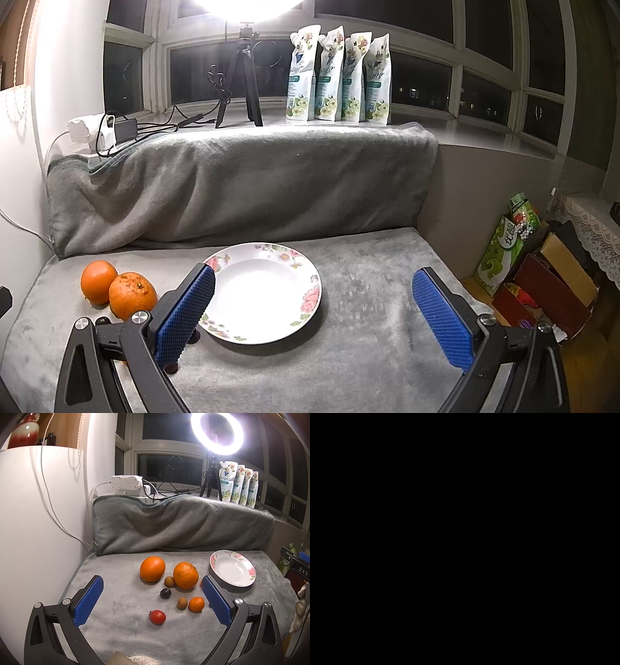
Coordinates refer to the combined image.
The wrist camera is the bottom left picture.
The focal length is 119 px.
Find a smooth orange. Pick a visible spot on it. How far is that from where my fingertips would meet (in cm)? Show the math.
Where the fingertips would meet: pixel (152, 572), depth ≈ 13.1 cm
Smooth orange: pixel (152, 568), depth ≈ 29.7 cm
Ahead = object depth - fingertip depth = 29.7 - 13.1 = 16.6 cm
Right of the fingertips ≈ 0.0 cm
Down from the fingertips ≈ 3.3 cm
Straight-line distance = √(ahead² + right² + down²) = √(16.6² + 0.0² + 3.3²) = 16.9 cm
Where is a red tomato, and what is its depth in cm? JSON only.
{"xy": [157, 616], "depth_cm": 20.3}
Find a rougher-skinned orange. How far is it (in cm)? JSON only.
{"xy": [185, 575], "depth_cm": 26.8}
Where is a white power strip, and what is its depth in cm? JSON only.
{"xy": [126, 484], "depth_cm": 37.4}
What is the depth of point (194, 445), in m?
0.78
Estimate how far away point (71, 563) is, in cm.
31.3
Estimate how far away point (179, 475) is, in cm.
100.8
